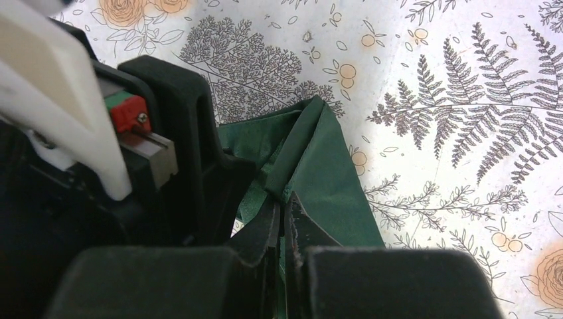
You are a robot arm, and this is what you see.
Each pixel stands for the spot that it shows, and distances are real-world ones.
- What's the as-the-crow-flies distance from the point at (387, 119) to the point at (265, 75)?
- As the crow flies, the point at (387, 119) to the point at (265, 75) is 3.5 inches.
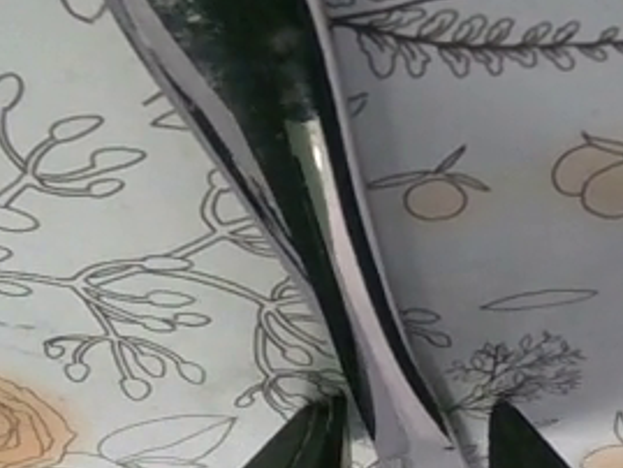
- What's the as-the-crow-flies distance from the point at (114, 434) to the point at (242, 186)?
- As the crow flies, the point at (114, 434) to the point at (242, 186) is 2.7 inches.
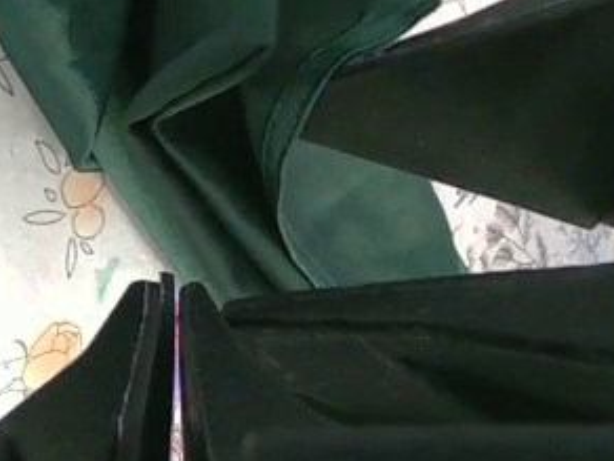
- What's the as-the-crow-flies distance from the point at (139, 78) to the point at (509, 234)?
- As the crow flies, the point at (139, 78) to the point at (509, 234) is 9.5 inches.
